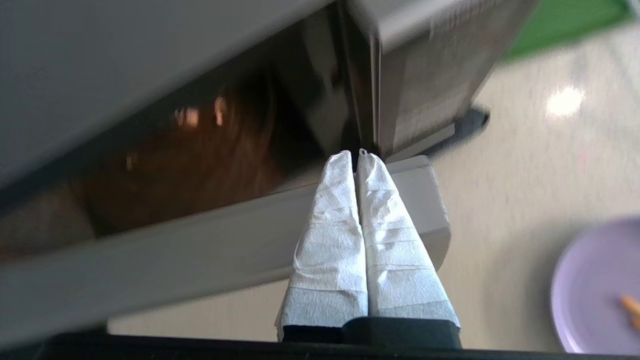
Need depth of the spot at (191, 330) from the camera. approx. 0.414 metres
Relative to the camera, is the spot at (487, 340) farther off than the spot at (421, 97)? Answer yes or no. yes
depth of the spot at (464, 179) approx. 0.393 metres
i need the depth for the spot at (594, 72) approx. 0.386 metres
